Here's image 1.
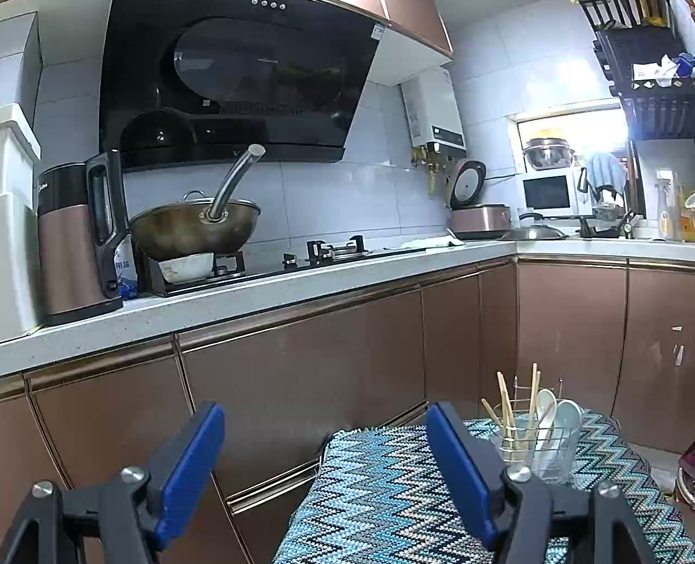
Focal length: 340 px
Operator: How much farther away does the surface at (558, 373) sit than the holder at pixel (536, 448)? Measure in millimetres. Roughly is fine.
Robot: 681 mm
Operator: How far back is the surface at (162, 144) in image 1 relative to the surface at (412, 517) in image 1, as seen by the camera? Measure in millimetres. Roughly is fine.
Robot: 435 mm
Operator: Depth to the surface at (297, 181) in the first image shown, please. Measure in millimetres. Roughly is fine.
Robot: 1236 mm
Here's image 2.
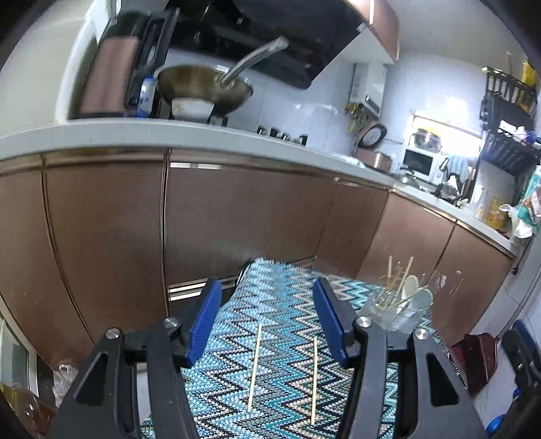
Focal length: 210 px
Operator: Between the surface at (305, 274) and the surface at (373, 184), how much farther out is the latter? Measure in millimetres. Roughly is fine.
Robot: 305 mm
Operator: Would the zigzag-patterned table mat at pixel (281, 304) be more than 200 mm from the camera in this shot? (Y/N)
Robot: Y
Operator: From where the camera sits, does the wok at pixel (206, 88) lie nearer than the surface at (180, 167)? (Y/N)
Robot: N
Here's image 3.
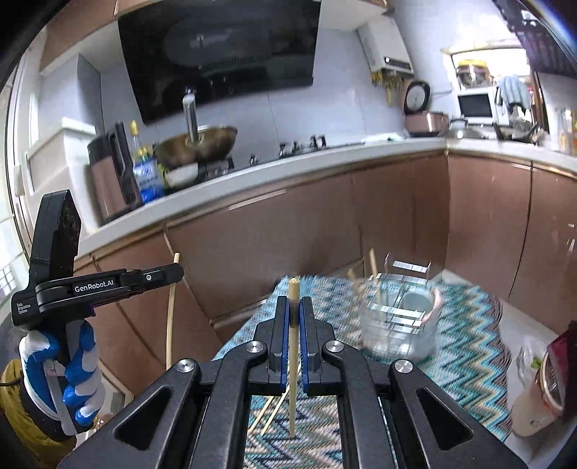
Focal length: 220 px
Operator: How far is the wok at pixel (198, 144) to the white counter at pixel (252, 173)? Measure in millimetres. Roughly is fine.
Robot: 241 mm
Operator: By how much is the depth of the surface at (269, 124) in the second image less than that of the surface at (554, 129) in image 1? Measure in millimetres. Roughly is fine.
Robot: 370 mm
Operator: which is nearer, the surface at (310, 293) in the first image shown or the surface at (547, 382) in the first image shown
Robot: the surface at (310, 293) in the first image shown
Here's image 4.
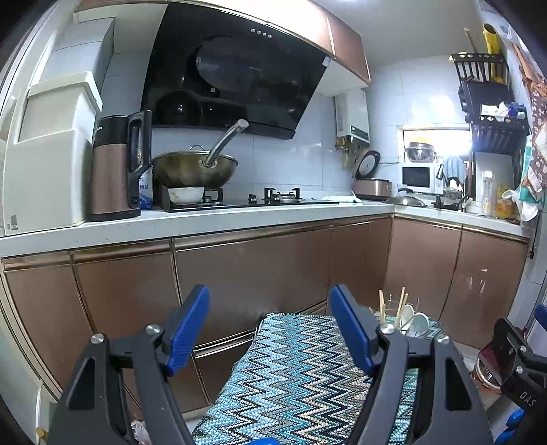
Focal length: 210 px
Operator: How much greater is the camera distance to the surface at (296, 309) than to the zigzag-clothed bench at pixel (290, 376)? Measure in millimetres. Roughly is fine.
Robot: 337 mm
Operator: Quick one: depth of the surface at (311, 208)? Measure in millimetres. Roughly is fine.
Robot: 669 mm
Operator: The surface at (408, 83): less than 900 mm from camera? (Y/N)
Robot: N
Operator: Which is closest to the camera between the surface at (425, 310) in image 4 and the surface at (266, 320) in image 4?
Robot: the surface at (266, 320) in image 4
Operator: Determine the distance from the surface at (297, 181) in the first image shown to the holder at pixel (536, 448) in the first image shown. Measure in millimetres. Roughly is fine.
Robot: 1142 mm
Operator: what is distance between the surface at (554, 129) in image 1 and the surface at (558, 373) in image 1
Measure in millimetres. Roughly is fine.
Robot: 1240 mm
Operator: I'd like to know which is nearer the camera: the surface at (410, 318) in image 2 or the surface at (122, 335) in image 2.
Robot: the surface at (122, 335) in image 2
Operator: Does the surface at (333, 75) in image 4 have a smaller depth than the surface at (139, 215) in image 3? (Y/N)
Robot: N
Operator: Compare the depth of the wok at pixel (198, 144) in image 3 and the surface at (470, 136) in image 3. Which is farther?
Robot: the surface at (470, 136) in image 3
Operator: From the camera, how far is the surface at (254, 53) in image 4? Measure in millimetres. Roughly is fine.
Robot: 668 mm
